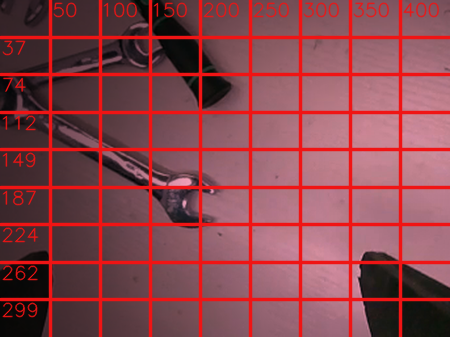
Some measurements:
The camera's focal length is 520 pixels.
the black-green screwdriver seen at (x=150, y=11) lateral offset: 2.6 cm left
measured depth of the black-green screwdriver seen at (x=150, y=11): 25.8 cm
